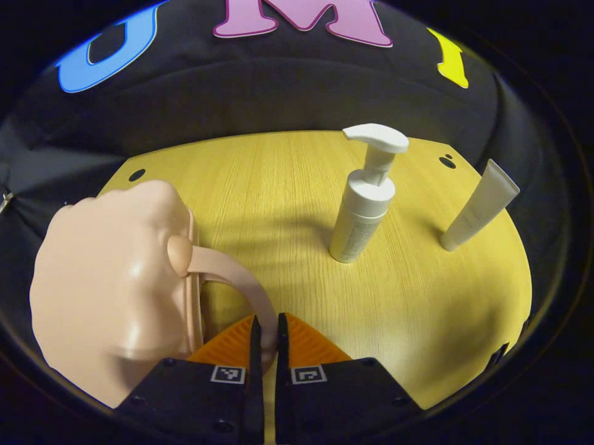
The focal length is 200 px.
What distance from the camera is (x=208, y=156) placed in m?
0.410

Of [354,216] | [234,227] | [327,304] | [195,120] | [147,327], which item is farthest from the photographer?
[195,120]

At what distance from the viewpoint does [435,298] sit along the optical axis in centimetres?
20.8

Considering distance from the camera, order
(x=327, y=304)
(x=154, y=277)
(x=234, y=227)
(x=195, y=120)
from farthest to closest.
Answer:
(x=195, y=120) > (x=234, y=227) > (x=327, y=304) > (x=154, y=277)

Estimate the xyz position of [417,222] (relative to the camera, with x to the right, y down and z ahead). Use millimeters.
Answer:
(203, -1, 291)

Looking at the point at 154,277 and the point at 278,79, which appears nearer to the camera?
the point at 154,277

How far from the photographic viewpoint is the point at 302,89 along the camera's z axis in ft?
1.111

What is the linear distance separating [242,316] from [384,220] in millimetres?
252

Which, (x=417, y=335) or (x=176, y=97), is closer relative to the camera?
(x=417, y=335)

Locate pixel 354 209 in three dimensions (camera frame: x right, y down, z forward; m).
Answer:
(0.050, -0.012, 0.168)

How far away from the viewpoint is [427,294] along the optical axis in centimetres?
21.4

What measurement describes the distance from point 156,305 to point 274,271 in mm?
157

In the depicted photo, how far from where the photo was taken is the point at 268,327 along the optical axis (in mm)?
123

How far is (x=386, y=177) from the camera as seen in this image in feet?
0.482

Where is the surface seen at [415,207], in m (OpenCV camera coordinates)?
(0.213, -0.031, 0.312)

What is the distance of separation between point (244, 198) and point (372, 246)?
0.723 feet

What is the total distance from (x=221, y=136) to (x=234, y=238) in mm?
346

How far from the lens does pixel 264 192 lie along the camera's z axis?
33.4 centimetres

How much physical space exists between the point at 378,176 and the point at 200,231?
0.258 meters

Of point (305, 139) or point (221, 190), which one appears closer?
point (221, 190)

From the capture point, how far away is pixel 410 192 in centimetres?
33.5

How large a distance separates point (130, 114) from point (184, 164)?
23.6cm

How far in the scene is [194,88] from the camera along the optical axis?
287 mm
